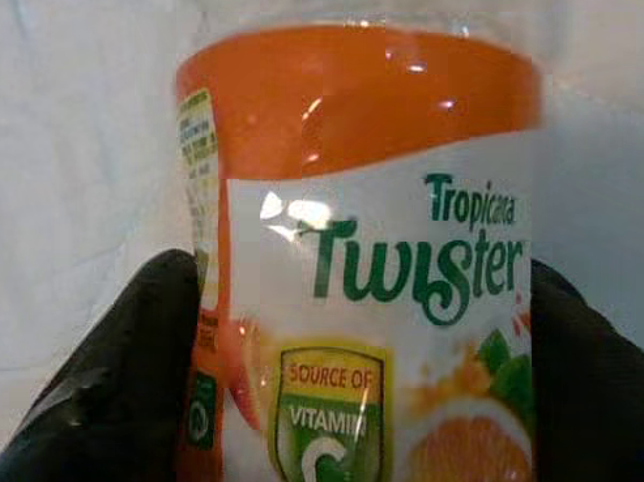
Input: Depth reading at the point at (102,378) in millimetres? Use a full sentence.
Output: The z-distance from the camera to the point at (102,378) is 64 mm.
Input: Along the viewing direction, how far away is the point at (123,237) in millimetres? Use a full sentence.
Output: Relative to the camera, the point at (123,237) sits at a depth of 115 mm.
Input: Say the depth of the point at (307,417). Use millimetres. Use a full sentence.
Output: From the lens, the point at (307,417) is about 63 mm away.
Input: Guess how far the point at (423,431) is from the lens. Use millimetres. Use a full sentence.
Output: The photo places the point at (423,431) at a depth of 63 mm.
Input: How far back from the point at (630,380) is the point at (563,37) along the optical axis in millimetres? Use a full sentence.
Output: The point at (563,37) is farther from the camera than the point at (630,380) by 32 mm.
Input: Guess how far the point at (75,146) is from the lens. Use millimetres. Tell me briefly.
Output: The point at (75,146) sits 122 mm from the camera.
